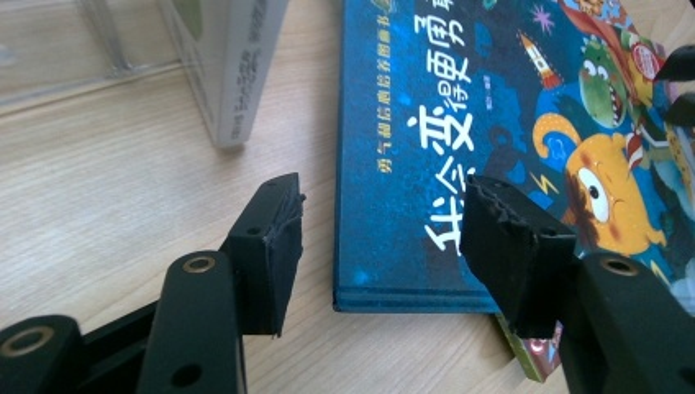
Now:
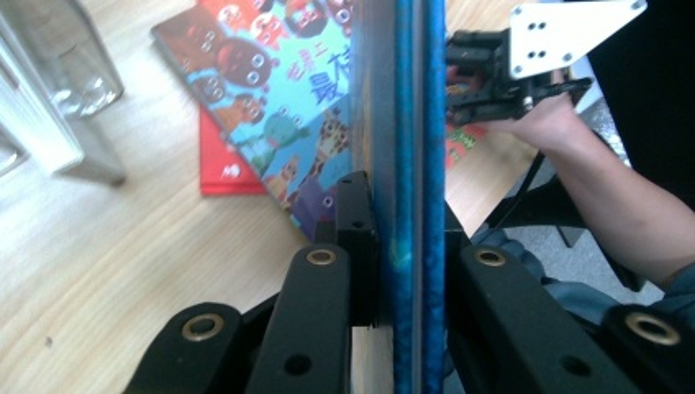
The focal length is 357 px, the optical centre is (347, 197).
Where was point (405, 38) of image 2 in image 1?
moved
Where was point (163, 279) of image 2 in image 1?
hidden
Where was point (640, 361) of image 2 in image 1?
on the gripper
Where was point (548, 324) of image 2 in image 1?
on the gripper
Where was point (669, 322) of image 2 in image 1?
on the gripper
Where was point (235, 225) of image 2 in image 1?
hidden
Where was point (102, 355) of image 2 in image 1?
out of view
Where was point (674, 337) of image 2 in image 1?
on the gripper
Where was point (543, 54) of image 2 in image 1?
out of view
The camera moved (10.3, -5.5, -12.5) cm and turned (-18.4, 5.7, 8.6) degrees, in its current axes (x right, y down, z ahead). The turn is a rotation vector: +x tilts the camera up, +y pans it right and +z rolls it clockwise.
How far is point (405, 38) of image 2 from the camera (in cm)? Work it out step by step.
Match in image 1: it moved, so can't triangulate
Depth by eye ≈ 6.5 cm
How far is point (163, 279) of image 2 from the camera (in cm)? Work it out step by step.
Match in image 1: hidden, so can't triangulate
Depth by eye ≈ 29.4 cm
